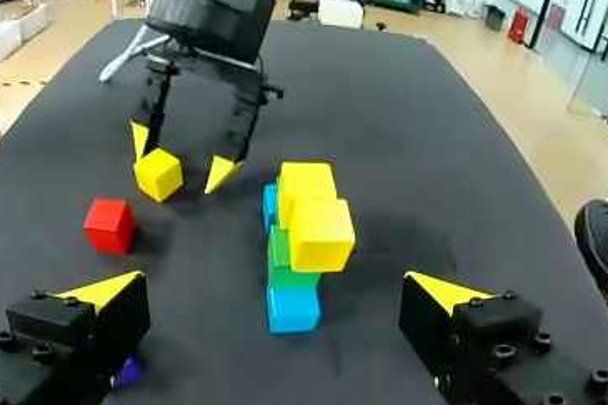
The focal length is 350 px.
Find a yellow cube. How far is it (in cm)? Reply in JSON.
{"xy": [322, 229], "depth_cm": 18.0}
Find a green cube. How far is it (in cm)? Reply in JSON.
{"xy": [282, 279], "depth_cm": 20.5}
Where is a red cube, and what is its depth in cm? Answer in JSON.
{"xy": [107, 225], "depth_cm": 23.2}
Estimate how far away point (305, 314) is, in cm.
20.1
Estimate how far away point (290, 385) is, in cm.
18.7
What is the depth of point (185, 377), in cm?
18.3
